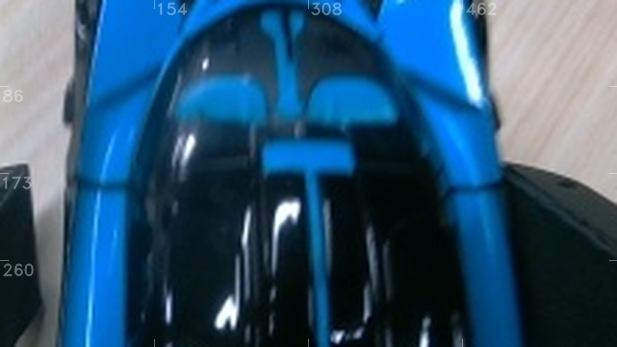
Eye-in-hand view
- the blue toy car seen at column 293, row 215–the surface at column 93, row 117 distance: 30 mm.
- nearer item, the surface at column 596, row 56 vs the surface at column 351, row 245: The surface at column 351, row 245.
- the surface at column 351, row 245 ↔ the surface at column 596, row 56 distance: 88 mm.
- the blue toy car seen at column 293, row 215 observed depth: 75 mm.
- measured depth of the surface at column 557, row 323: 81 mm.
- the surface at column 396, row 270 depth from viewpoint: 77 mm.
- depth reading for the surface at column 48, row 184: 105 mm.
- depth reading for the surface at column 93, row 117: 77 mm.
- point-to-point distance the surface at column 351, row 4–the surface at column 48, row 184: 62 mm.
